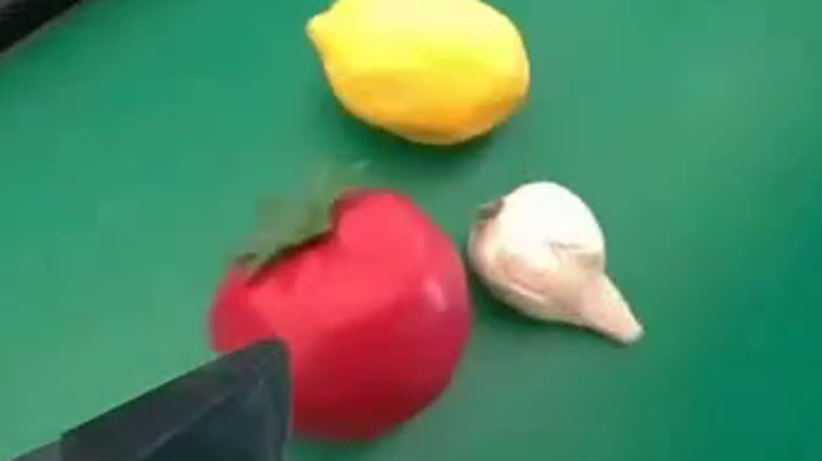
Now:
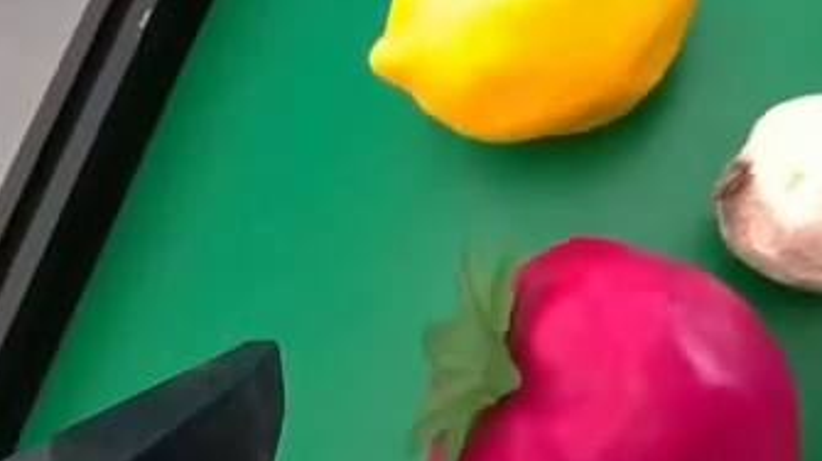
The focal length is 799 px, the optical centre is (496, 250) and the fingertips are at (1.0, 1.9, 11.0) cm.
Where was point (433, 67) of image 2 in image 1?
[348, 50]
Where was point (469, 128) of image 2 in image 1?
[349, 101]
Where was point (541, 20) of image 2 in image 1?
[427, 60]
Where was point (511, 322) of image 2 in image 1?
[333, 207]
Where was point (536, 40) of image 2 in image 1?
[418, 70]
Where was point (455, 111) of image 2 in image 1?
[347, 83]
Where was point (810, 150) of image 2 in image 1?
[539, 209]
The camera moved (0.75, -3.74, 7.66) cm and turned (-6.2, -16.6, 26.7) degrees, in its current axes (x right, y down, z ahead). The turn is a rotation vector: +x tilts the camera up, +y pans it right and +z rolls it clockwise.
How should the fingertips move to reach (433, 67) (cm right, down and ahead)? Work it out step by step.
In image 1: (348, 50)
Lens distortion: small
Corrected for the turn = (348, 50) rotated by (6.2, 16.6, -26.7) degrees = (478, 1)
Parallax in y = 1 - 67 = -66 px
Pixels from centre = 1 - 250 = -249 px
Depth = (focal length * move down - pixels from centre * move ahead) / parallax = (799 * (-3.74) - (-249) * 7.66) / (-66) = (-2988.26 - (-1907.34)) / (-66) = -1080.92 / (-66) = 16.4 cm
Right of the camera = (x - centre x) * depth / focal length = (433 - 496) * 16.4 / 799 = -1.3 cm
Down from the camera = (y - centre y) * depth / focal length = (67 - 250) * 16.4 / 799 = -3.8 cm
Offset = (right, down, depth) - fingertips = (-1.3, -3.8, 16.4) - (1.0, 1.9, 11.0) = (-2.3, -5.7, 5.4) cm
Between the fingers? no
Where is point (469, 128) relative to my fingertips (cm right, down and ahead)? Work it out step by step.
In image 1: (349, 101)
Lens distortion: small
Corrected for the turn = (349, 101) rotated by (6.2, 16.6, -26.7) degrees = (502, 46)
Parallax in y = 46 - 128 = -82 px
Pixels from centre = 46 - 250 = -204 px
Depth = (focal length * move down - pixels from centre * move ahead) / parallax = (799 * (-3.74) - (-204) * 7.66) / (-82) = (-2988.26 - (-1562.64)) / (-82) = -1425.62 / (-82) = 17.4 cm
Right of the camera = (x - centre x) * depth / focal length = (469 - 496) * 17.4 / 799 = -0.6 cm
Down from the camera = (y - centre y) * depth / focal length = (128 - 250) * 17.4 / 799 = -2.7 cm
Offset = (right, down, depth) - fingertips = (-0.6, -2.7, 17.4) - (1.0, 1.9, 11.0) = (-1.6, -4.6, 6.4) cm
Between the fingers? no
